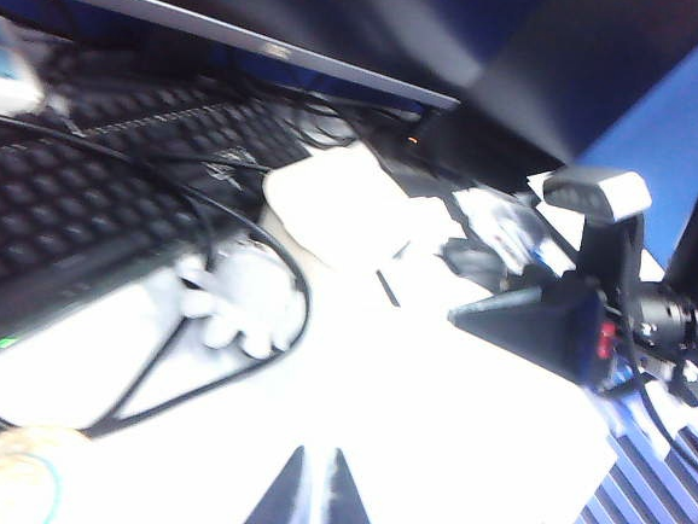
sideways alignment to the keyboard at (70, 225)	182 mm left
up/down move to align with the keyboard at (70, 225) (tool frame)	82 mm down
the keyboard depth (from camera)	345 mm
